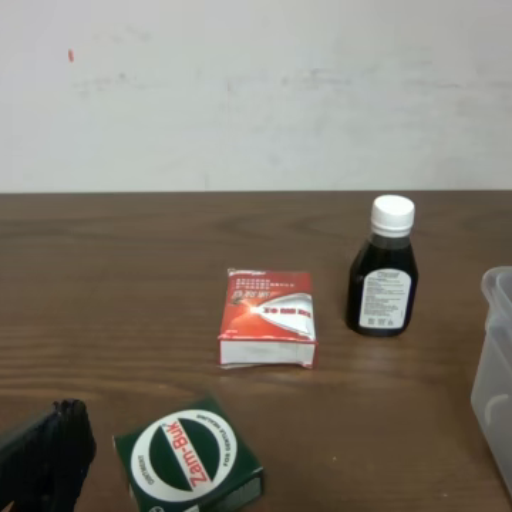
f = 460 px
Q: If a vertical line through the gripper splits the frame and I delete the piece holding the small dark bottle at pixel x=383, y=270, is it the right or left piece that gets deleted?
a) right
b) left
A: a) right
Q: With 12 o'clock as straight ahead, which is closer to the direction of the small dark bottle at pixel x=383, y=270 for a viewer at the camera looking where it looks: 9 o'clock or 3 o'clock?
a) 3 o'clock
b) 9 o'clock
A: a) 3 o'clock
